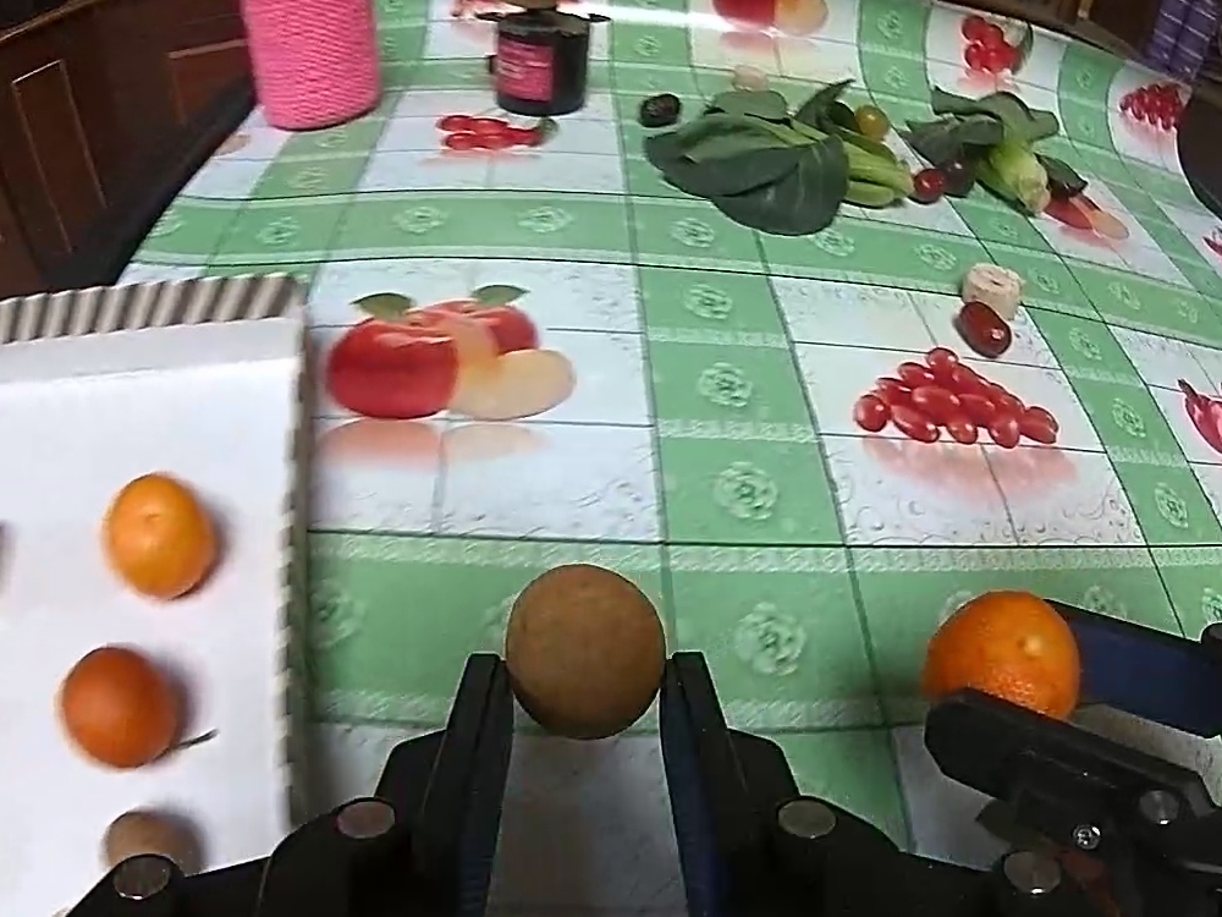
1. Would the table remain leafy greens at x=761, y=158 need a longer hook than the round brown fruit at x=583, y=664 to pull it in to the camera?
yes
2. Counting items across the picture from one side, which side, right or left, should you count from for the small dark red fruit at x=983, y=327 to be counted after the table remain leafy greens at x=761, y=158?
left
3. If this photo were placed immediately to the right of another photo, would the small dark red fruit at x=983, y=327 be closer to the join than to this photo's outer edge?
no
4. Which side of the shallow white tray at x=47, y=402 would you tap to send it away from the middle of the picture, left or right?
right
